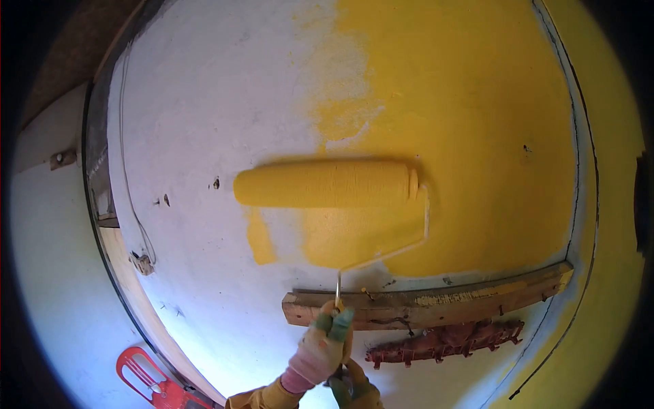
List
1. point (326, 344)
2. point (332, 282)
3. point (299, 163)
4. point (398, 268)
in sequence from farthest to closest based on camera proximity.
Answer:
point (332, 282), point (398, 268), point (299, 163), point (326, 344)

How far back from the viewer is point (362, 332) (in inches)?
14.30

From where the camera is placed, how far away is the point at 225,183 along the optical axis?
33.5 centimetres

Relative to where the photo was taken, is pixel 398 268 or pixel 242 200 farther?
pixel 398 268

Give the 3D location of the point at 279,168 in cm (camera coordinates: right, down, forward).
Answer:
(-6.5, -4.5, 25.8)

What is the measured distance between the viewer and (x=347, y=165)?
239 millimetres

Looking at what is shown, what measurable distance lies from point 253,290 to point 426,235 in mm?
348

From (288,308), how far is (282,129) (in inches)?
11.33

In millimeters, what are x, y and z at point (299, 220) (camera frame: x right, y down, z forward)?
(-48, 25, 317)

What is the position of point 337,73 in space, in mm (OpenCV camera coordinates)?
(10, -179, 247)

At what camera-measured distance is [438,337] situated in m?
0.30

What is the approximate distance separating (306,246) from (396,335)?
0.851ft

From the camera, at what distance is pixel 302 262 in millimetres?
338

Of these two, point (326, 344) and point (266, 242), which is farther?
point (266, 242)

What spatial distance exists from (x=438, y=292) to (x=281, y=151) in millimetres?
329

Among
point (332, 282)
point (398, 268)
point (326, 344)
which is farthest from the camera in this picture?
point (332, 282)

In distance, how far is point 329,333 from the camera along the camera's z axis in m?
0.22

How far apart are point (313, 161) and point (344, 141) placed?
0.166 feet

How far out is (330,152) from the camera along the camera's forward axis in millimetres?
279

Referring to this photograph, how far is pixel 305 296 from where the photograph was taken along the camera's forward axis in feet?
1.10

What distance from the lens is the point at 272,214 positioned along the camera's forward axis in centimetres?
32.6

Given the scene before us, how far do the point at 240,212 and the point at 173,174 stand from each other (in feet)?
0.68

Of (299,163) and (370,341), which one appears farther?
(370,341)
